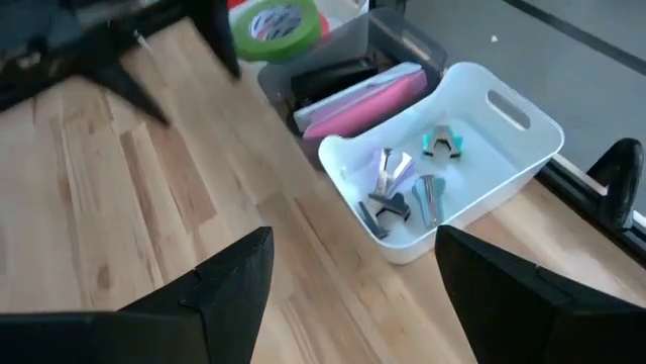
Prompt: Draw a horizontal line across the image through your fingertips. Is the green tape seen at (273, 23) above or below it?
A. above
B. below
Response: A

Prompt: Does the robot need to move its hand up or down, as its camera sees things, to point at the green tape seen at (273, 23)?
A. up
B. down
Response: A

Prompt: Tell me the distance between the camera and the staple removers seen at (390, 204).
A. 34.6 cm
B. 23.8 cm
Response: A

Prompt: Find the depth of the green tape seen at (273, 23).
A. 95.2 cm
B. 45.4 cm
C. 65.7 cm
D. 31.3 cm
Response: B

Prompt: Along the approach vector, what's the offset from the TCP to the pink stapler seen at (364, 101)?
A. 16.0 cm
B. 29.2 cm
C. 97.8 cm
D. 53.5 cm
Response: B

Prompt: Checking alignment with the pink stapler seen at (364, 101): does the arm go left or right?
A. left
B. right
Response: B

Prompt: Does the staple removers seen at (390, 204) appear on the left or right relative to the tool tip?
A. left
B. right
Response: B

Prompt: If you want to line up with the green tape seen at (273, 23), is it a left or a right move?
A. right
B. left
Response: B

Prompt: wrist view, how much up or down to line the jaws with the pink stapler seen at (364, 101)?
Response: 1.0 cm up

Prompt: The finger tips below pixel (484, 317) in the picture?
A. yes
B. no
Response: B

